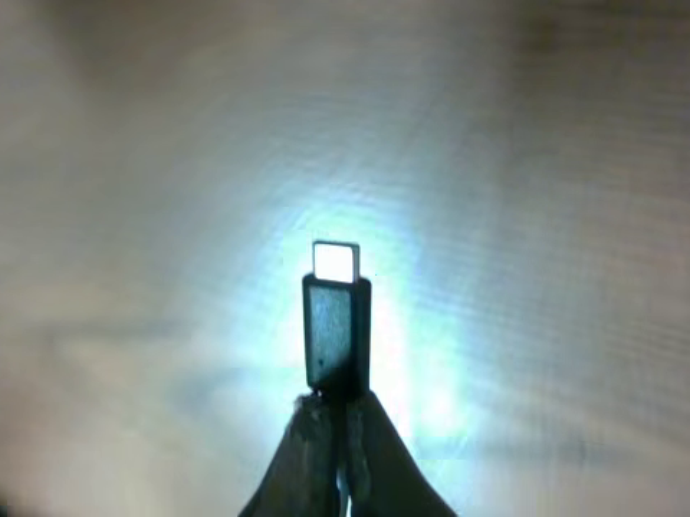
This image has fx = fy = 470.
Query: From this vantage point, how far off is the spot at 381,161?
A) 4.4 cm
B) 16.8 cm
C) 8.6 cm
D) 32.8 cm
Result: B
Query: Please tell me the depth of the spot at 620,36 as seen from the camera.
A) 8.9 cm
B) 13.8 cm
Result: B
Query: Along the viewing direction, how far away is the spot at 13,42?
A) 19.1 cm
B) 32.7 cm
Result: A
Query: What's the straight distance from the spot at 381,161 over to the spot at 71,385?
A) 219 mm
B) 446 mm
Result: A
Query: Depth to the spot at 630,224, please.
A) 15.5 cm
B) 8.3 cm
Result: A
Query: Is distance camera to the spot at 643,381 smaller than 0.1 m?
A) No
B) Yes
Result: A
